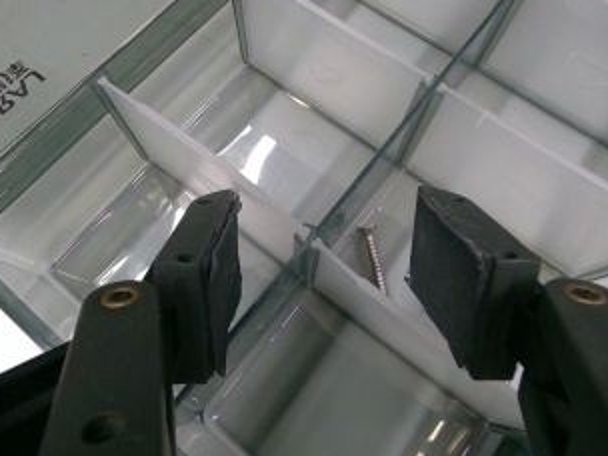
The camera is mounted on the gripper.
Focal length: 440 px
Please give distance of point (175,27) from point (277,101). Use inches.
Approx. 1.7 inches.
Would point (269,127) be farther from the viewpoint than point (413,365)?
Yes.
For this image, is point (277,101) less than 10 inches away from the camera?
Yes.
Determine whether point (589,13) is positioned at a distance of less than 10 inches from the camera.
Yes.
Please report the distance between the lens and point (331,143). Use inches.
Approx. 5.6 inches.
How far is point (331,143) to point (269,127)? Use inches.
Approx. 0.8 inches.
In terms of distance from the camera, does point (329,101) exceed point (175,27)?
Yes.
